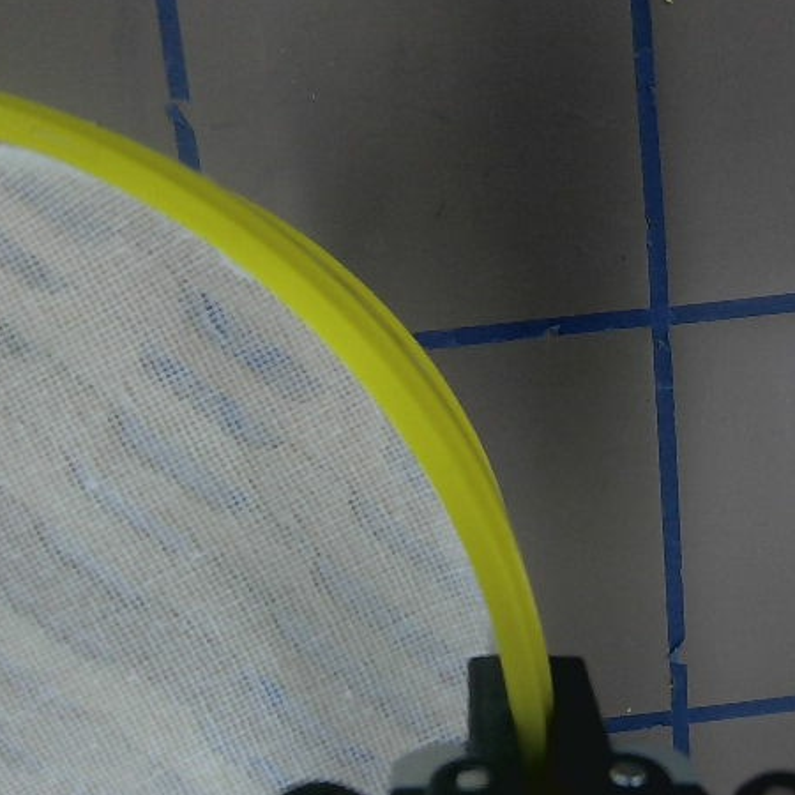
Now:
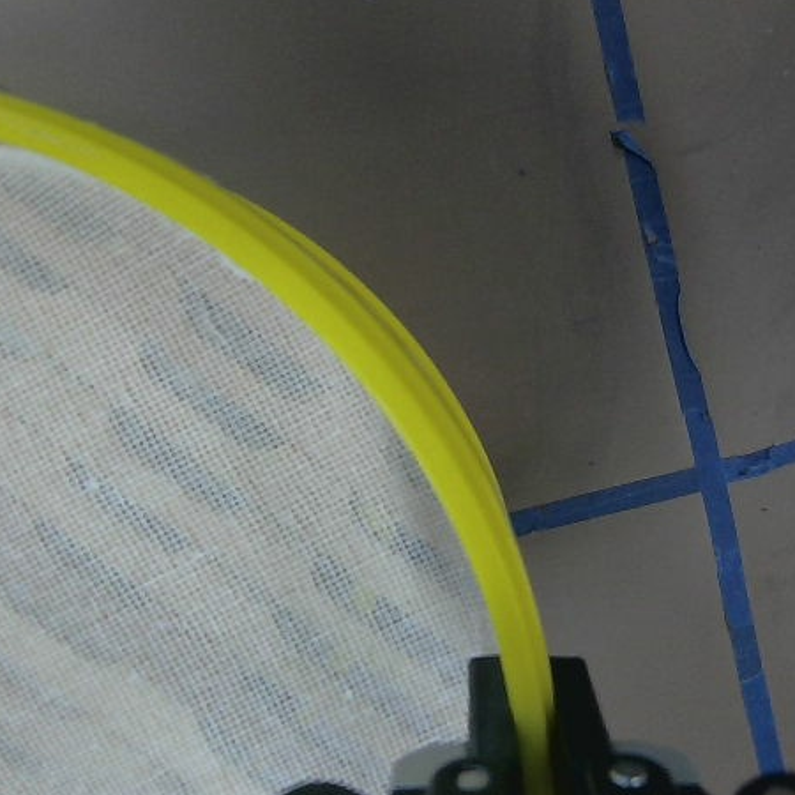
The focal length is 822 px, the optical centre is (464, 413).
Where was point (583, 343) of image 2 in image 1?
hidden
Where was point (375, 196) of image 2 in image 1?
out of view
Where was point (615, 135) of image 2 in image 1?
[166, 107]
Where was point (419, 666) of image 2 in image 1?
moved
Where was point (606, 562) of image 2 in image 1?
hidden
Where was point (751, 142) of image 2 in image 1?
[264, 127]
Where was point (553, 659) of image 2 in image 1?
on the gripper
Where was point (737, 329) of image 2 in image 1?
hidden
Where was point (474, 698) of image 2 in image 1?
on the gripper
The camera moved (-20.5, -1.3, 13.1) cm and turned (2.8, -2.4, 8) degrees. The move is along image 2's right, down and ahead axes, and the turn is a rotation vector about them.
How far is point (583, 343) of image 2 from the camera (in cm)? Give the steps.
Match in image 1: hidden, so can't triangulate
Depth ~ 30.5 cm
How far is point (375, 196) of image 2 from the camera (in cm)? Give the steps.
Match in image 1: out of view, so can't triangulate
Depth ~ 29.7 cm
